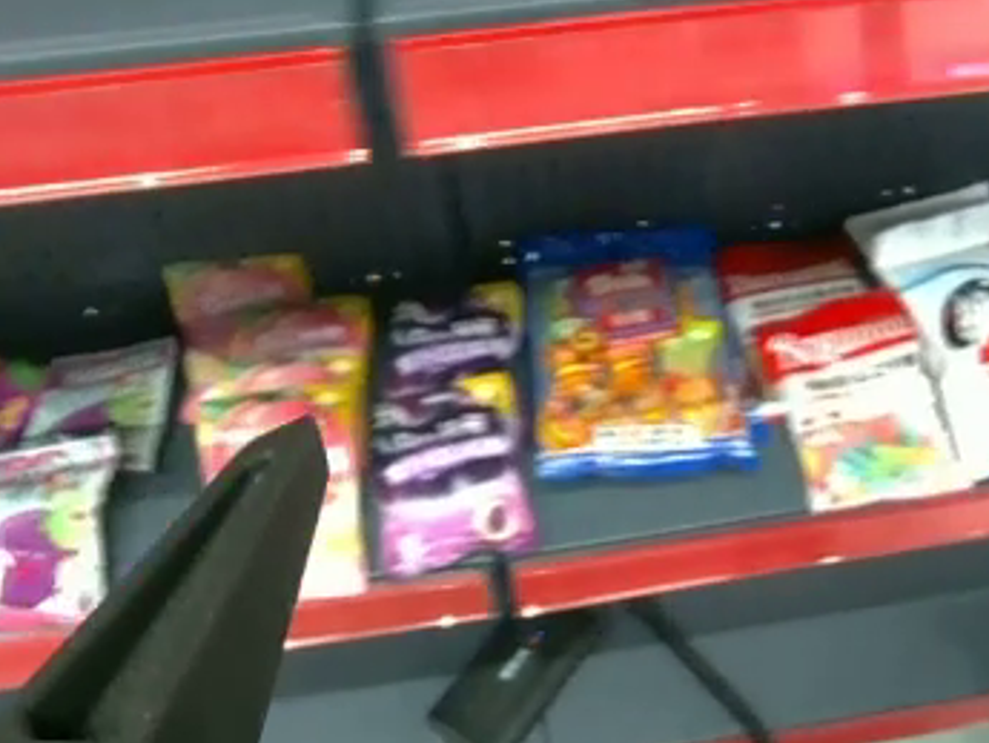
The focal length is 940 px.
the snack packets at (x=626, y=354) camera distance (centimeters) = 74
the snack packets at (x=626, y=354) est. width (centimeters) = 16
